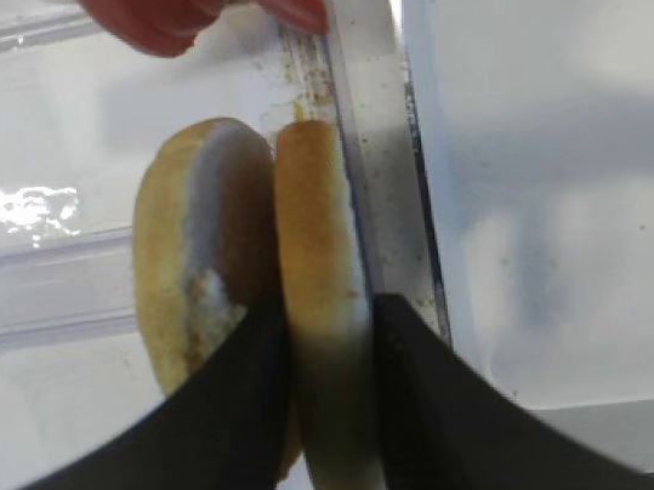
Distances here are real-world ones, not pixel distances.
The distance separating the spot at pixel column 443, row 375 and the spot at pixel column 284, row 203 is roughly 42 mm.
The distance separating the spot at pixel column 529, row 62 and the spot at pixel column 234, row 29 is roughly 90 mm.
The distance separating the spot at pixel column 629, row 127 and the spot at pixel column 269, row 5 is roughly 112 mm.
